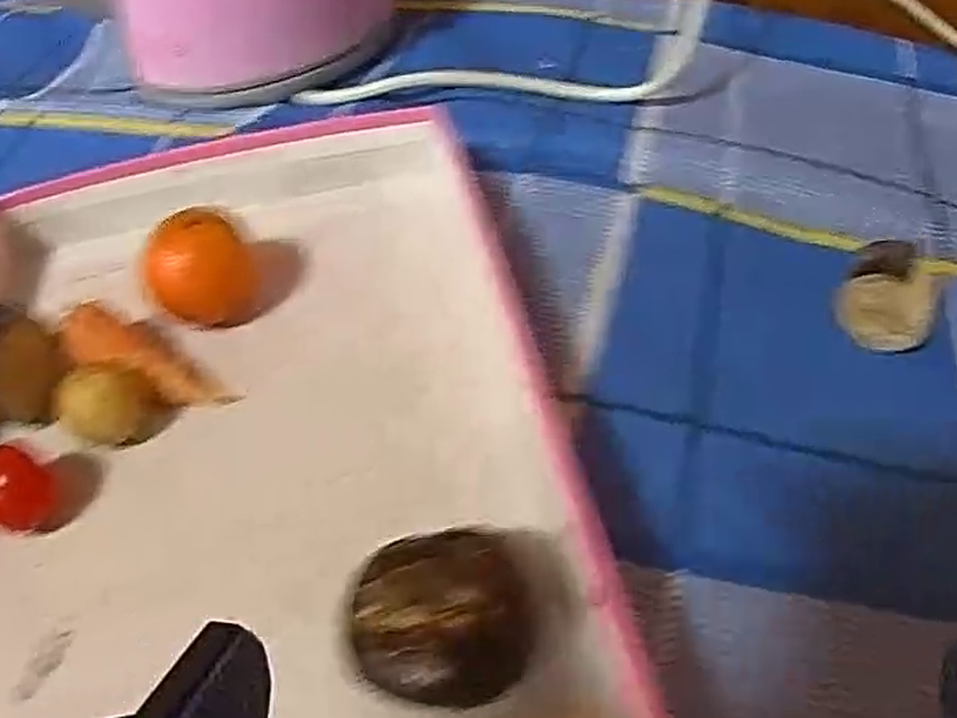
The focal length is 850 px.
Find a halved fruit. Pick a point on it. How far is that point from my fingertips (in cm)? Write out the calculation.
Where the fingertips would meet: at (601, 604), depth ~ 13.1 cm
Halved fruit: at (884, 296), depth ~ 27.0 cm
Forward = object depth - fingertip depth = 27.0 - 13.1 = 13.9 cm
Right of the fingertips ~ 9.4 cm
Down from the fingertips ~ -6.4 cm
Total distance = sqrt(forward**2 + right**2 + down**2) = sqrt(13.9**2 + 9.4**2 + (-6.4)**2) = 18.0 cm
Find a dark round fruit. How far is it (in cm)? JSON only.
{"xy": [444, 621], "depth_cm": 17.2}
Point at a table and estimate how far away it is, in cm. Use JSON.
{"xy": [787, 307], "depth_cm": 29.2}
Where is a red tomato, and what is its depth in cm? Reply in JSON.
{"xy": [13, 486], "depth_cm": 18.9}
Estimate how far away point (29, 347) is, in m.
0.215
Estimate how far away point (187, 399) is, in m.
0.236
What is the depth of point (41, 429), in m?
0.225
